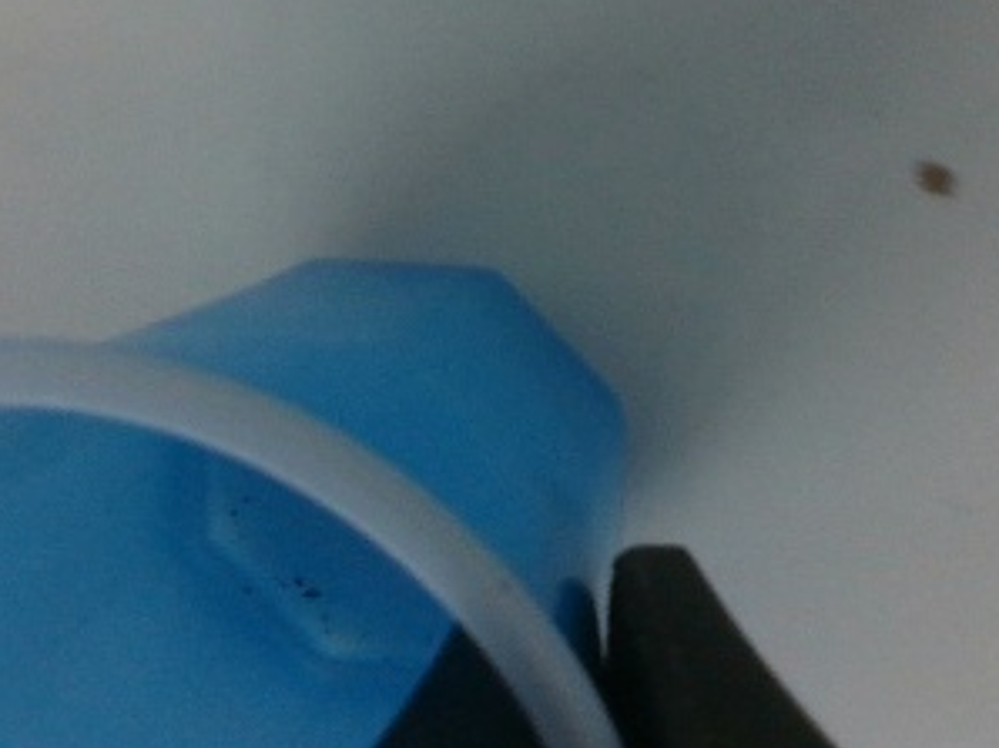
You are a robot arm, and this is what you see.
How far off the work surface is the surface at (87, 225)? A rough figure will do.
0 cm
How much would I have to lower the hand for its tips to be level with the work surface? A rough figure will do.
5 cm
